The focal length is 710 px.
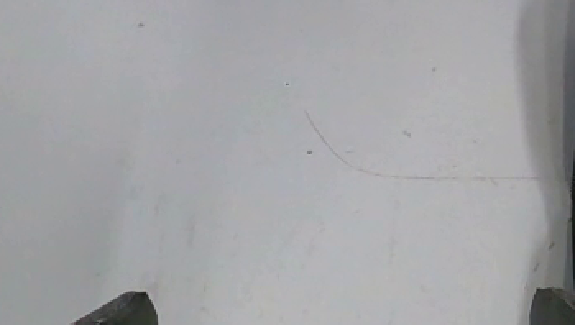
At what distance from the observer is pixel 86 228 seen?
1.094ft

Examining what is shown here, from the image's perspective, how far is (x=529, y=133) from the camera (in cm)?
32.1

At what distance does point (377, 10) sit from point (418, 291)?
0.137m

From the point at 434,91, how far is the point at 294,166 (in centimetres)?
7.5

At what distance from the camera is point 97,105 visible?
349 millimetres

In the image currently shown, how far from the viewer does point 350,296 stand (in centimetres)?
31.1

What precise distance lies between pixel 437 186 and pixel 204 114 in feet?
0.376

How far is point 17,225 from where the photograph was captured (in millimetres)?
338

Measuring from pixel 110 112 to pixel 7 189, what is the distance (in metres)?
0.060

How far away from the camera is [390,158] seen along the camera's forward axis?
0.326m

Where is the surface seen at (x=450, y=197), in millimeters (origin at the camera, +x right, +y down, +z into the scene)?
(75, 16, 317)

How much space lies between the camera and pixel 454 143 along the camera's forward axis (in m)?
0.324

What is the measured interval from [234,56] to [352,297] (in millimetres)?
129

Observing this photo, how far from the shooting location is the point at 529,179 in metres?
0.315

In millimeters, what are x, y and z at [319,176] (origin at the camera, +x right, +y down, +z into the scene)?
(16, 7, 327)

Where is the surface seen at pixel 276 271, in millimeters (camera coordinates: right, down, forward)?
(-4, 50, 318)

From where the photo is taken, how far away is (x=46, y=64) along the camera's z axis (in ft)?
1.176

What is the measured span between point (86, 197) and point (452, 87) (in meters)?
0.179
